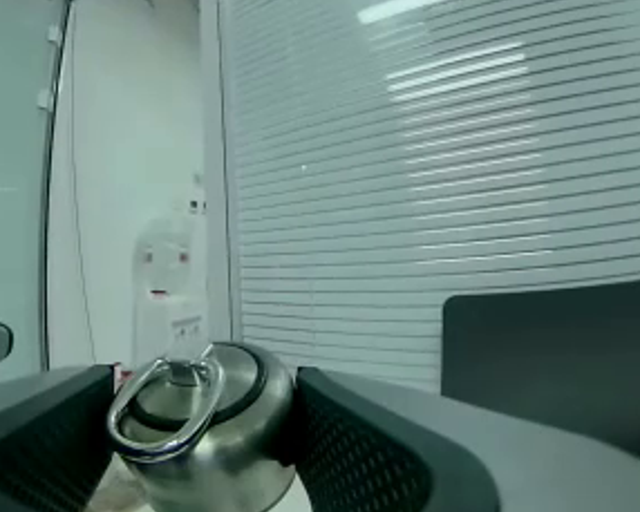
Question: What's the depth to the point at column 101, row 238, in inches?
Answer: 60 inches

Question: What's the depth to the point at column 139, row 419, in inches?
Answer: 3 inches

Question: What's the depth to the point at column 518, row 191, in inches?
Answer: 19 inches

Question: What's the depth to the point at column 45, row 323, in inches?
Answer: 41 inches

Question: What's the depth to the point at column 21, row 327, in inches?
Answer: 38 inches

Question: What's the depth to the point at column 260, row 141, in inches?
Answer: 25 inches

